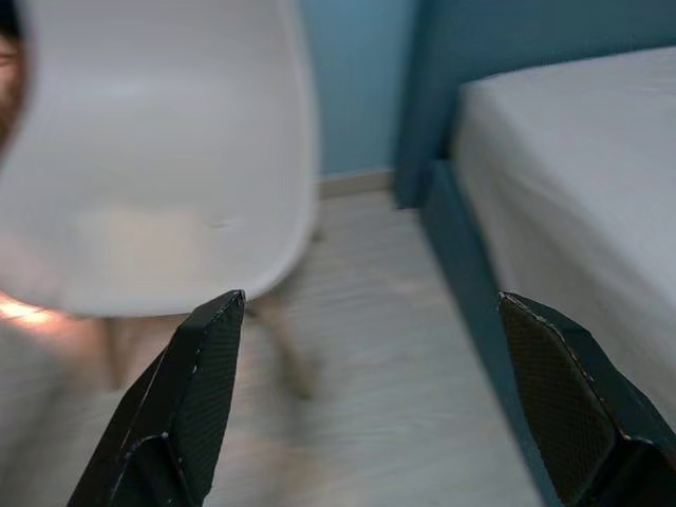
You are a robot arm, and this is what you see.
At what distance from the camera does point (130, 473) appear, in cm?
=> Roughly 6.3 centimeters.
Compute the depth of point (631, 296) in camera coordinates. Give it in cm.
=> It's about 48.6 centimeters away.
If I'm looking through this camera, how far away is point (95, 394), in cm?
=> Looks like 82.5 centimeters.
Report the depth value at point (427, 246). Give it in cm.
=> 105.2 centimeters, roughly.
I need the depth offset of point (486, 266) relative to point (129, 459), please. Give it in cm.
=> About 71.1 centimeters further away.
